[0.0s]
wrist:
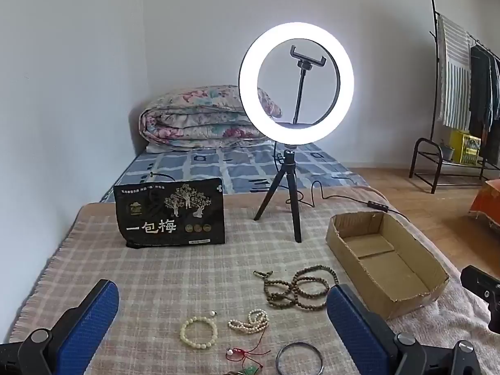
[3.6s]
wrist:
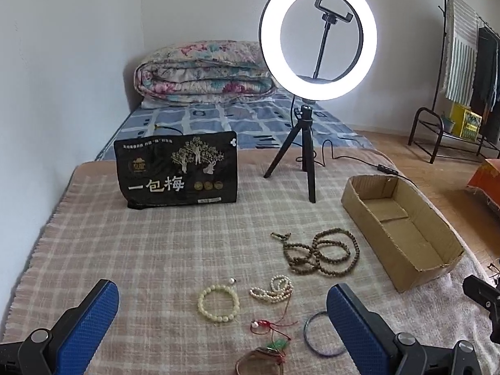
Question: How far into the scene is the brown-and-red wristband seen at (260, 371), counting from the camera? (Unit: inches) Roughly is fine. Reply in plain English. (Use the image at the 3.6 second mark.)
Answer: Somewhere near 10 inches.

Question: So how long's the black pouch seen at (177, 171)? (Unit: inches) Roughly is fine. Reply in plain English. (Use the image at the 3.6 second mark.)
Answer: Best guess, 9 inches.

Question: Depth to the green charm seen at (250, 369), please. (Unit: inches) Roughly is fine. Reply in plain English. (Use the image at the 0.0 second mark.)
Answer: Around 12 inches.

